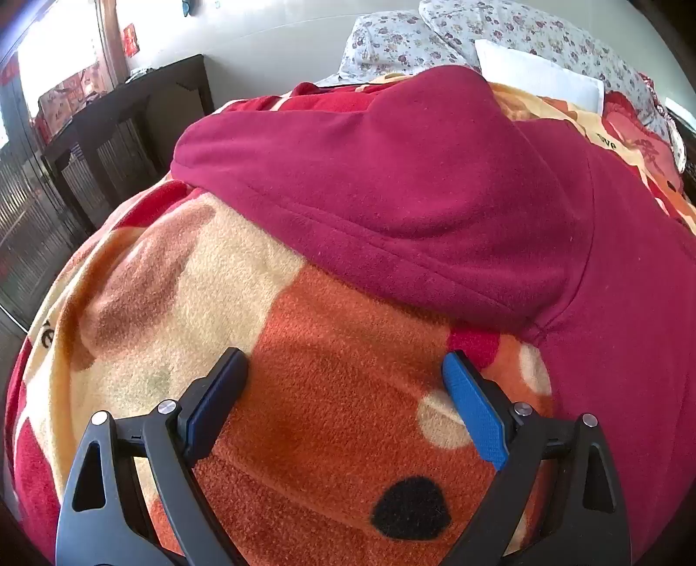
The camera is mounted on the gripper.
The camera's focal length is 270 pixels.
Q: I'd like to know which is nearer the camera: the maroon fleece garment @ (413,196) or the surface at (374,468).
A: surface at (374,468)
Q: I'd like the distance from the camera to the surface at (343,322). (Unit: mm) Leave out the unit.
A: 112
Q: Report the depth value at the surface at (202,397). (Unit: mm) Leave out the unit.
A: 73
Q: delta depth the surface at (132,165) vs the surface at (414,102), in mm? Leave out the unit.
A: 1283
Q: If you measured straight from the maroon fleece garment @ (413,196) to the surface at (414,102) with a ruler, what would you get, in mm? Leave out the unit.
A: 55
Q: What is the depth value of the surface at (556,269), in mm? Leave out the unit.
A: 95
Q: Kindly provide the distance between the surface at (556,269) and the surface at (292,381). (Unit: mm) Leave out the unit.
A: 127
